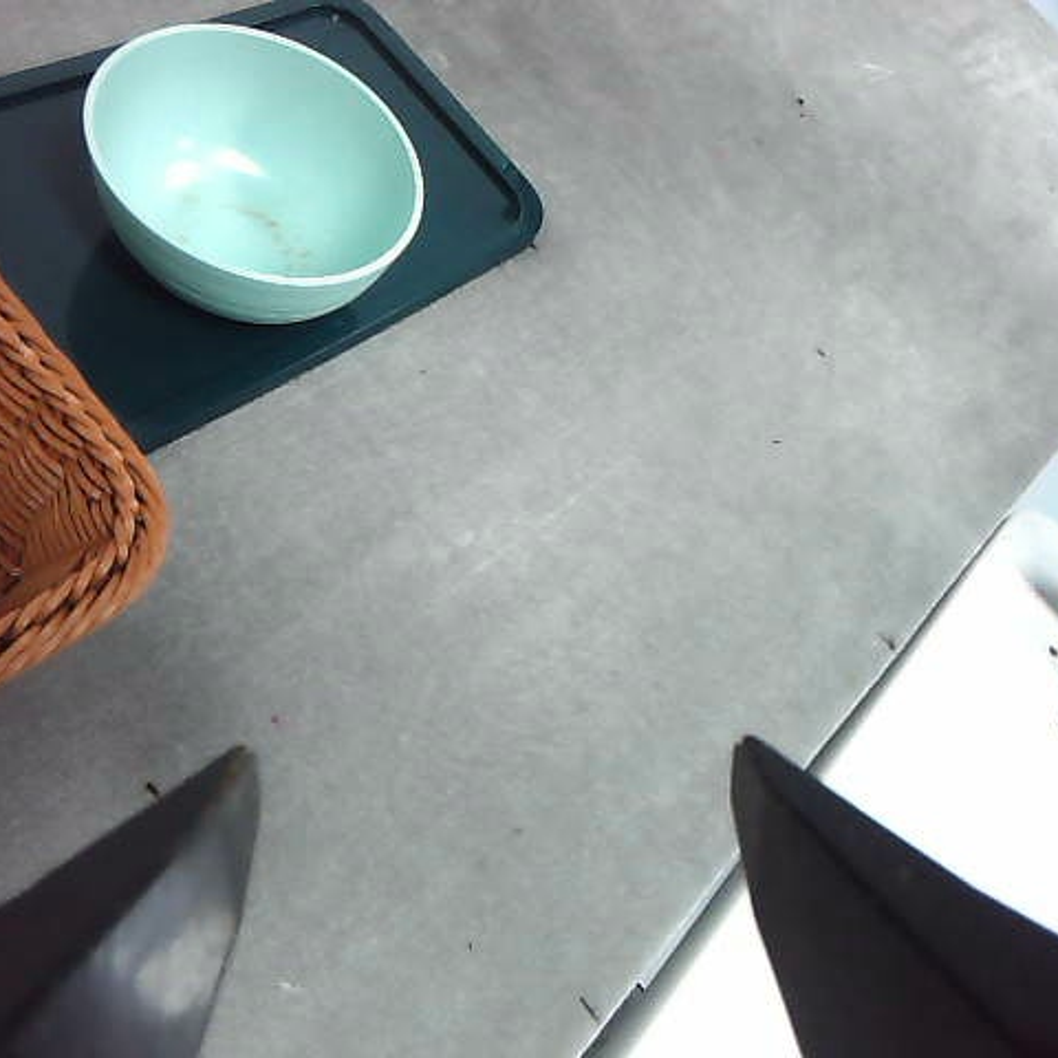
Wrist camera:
**Question:** For my lab report, what is the width of the bowl in centimeters? No need to be exact. Format: JSON
**Answer:** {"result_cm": 12}

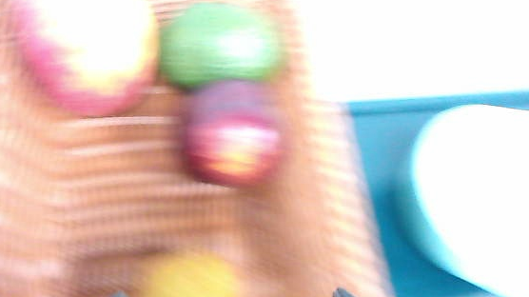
**Question:** For my lab report, what is the width of the green fruit in centimeters? No need to be exact. Format: JSON
**Answer:** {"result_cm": 5}

